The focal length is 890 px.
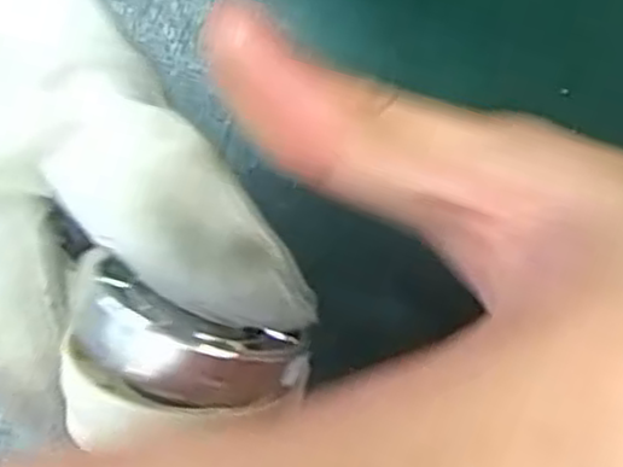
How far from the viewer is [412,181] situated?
0.461ft

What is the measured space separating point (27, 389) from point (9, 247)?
0.077 feet

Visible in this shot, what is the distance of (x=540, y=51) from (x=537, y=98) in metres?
0.016

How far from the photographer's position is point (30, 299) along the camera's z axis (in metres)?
0.149

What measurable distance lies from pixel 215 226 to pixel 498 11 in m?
0.181

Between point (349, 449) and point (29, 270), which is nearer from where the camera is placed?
point (349, 449)

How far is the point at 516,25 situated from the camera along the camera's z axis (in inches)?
11.45

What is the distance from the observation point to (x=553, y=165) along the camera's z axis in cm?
14.3

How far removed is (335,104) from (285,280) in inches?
1.16

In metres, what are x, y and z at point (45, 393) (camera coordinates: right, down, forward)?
(-0.044, 0.027, 0.149)

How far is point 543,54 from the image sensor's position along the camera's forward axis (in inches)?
11.34

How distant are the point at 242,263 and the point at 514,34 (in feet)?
0.593

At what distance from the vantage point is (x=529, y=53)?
0.289m

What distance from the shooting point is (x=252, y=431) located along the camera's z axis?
11.0cm

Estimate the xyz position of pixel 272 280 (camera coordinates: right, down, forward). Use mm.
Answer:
(-6, 7, 144)

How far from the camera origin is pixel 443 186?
0.140 metres

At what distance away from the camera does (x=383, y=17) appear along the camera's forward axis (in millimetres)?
296

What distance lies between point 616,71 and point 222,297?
19.3 cm

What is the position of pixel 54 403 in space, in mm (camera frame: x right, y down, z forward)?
(-42, 28, 150)
